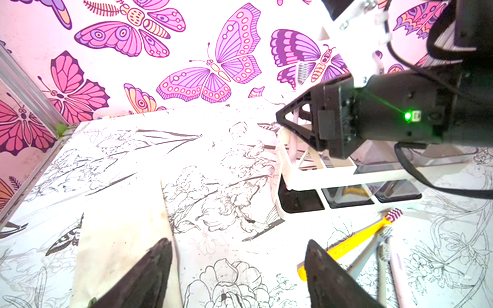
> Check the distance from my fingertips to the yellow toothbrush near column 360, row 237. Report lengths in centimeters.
Roughly 23.8 centimetres.
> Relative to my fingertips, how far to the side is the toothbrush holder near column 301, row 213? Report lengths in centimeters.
Right by 9.5 centimetres.
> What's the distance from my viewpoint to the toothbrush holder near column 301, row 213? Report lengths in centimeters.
Roughly 25.8 centimetres.
